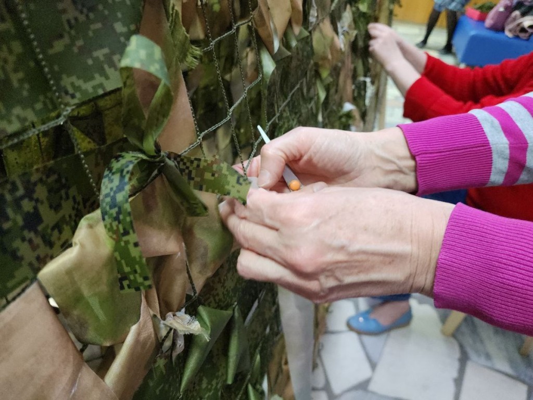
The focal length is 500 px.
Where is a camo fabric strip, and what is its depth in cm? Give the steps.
Pixel: (124, 222)
Edge pixels: (117, 155), (131, 290)
Size in the image = √((131 - 117)² + (290 - 155)²) = 136 px
Physical size ≈ 11.8 cm
Distance = focal length × physical size / size in the image = 500 × 11.8 / 136 = 43.4 cm
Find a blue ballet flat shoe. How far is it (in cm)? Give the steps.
Pixel: (374, 324)
Edge pixels: (346, 324), (410, 321)
Size in the image = √((410 - 346)² + (324 - 321)²) = 64 px
Physical size ≈ 18.4 cm
Distance = focal length × physical size / size in the image = 500 × 18.4 / 64 = 143.8 cm
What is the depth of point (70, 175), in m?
0.444
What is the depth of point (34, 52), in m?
0.402
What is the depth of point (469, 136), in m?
0.819
